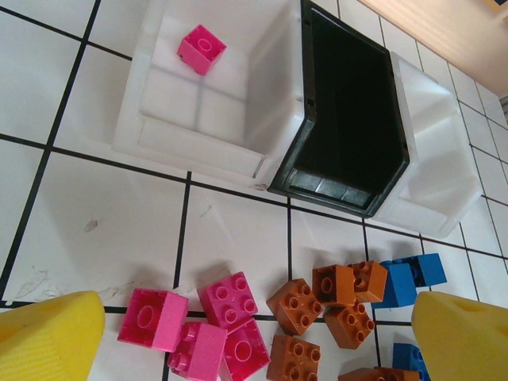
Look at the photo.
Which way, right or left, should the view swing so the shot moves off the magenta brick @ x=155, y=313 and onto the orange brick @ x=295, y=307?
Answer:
right
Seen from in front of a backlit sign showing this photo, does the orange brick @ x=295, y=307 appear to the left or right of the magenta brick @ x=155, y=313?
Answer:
right
